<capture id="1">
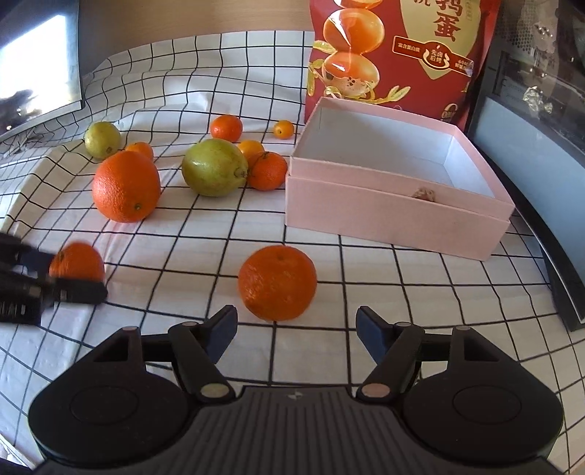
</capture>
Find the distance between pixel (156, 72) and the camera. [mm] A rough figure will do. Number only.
368

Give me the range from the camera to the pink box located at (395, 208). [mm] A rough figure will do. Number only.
208

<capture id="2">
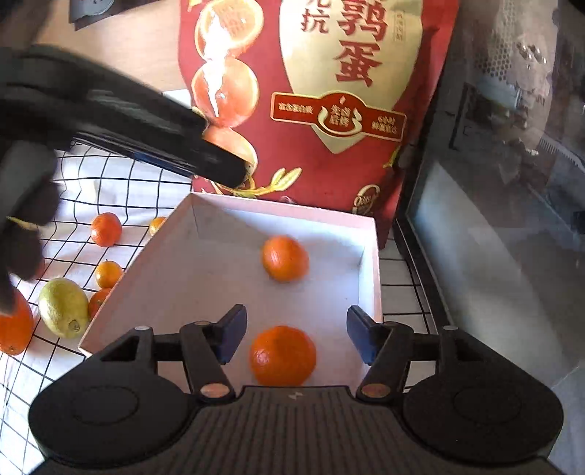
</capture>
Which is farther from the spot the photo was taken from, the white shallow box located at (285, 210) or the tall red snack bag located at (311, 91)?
white shallow box

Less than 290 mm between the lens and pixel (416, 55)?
yes

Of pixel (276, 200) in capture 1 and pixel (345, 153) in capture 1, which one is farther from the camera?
pixel (345, 153) in capture 1

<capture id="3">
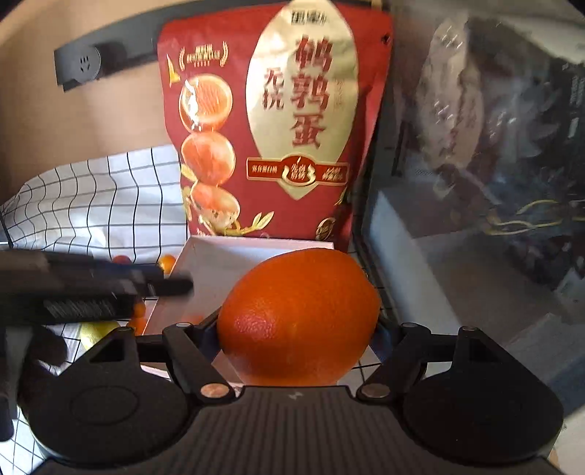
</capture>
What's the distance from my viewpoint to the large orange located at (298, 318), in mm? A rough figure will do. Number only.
91

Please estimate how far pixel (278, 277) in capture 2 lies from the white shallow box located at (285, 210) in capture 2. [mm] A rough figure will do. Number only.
67

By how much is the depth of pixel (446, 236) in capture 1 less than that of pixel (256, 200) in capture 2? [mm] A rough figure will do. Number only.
55

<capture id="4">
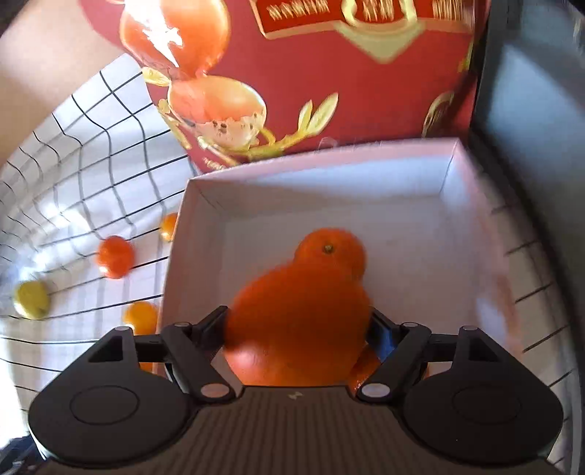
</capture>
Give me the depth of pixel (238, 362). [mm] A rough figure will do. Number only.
104

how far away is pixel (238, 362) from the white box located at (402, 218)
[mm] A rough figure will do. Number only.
166

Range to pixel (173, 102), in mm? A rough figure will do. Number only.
169

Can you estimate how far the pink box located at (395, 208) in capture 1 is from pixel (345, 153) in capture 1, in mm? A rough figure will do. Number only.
172

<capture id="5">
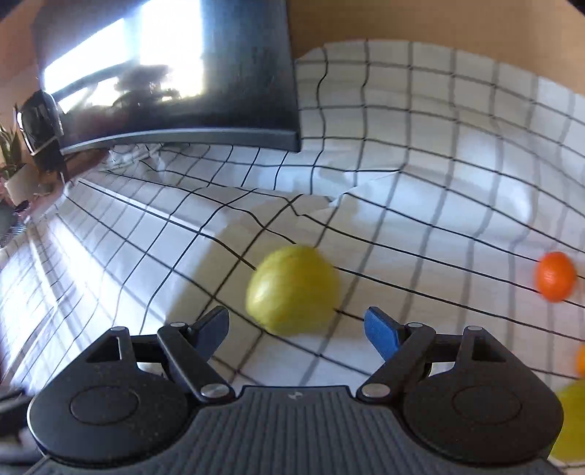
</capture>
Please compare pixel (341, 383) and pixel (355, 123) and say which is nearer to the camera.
pixel (341, 383)

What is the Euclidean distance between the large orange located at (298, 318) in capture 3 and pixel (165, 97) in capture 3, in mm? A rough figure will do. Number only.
335

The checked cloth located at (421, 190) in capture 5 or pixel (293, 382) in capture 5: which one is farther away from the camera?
checked cloth located at (421, 190) in capture 5

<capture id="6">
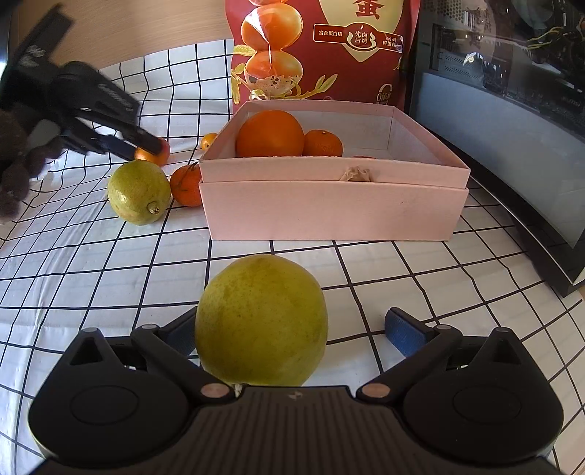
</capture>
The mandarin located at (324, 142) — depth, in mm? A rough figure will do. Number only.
281

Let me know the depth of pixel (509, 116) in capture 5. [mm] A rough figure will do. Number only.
200

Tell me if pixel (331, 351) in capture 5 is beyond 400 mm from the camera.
no

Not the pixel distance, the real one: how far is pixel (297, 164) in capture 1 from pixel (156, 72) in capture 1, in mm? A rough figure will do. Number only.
390

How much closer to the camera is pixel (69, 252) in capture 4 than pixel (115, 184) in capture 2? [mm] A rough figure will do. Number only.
51

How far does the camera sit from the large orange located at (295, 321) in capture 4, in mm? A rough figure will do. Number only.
103

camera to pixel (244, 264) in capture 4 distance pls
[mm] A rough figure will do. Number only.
221

